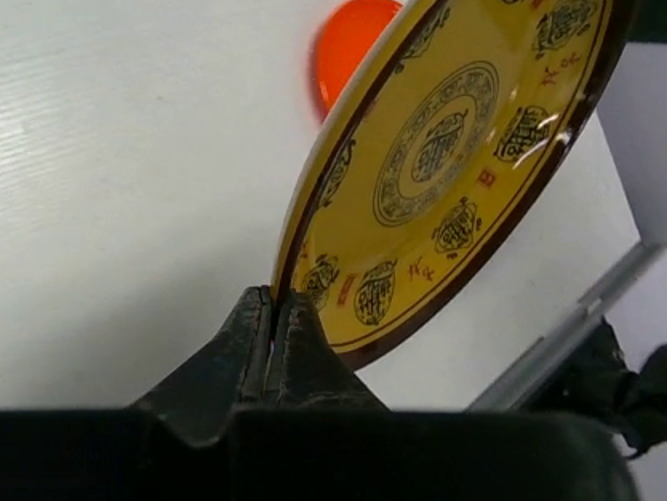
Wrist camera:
Q1. How far back is the point at 384,397 relative to the point at 490,108, as seen by the camera, in cm?
A1. Depth-wise, the point at 384,397 exceeds the point at 490,108 by 32.0 cm.

Q2. Estimate, in the real 3D scene, the distance from the yellow plate at 467,140 to the point at 167,26. In cm, please.
A2. The yellow plate at 467,140 and the point at 167,26 sit about 30.1 cm from each other.

Q3. The yellow plate at 467,140 — depth, in cm?
A3. Looking through the camera, the yellow plate at 467,140 is about 19.9 cm away.

Q4. How long would a straight line from the point at 141,357 to the point at 490,108 be, in cm?
A4. Straight-line distance, the point at 141,357 to the point at 490,108: 28.7 cm.

Q5. what is distance of the point at 167,26 to the camera
In cm, please.
A5. The camera's distance to the point at 167,26 comes out to 42.5 cm.

